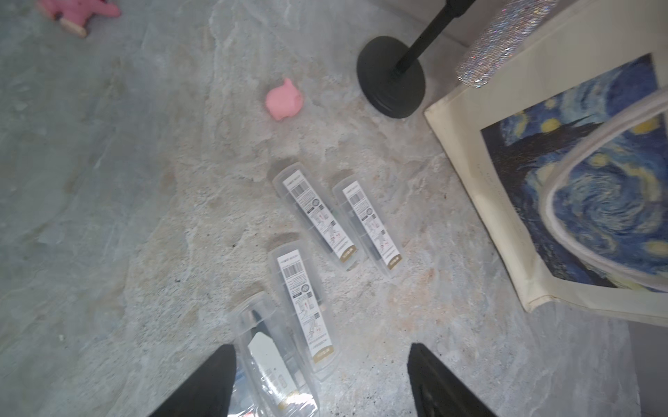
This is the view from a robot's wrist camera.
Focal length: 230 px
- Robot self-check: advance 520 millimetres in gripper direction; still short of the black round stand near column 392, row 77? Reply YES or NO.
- NO.
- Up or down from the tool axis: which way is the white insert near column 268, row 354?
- Down.
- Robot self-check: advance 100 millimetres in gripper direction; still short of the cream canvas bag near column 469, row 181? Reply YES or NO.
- YES.
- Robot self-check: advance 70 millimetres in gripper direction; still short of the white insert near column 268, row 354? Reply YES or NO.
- YES.
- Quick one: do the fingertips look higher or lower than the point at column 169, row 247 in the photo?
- Lower.
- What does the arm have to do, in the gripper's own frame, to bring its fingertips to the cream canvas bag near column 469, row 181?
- Right 224 millimetres / down 25 millimetres / forward 281 millimetres.
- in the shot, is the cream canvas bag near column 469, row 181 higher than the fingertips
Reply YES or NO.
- YES.
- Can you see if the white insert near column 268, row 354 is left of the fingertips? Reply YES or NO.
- YES.
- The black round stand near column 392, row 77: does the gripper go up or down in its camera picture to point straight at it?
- Up.
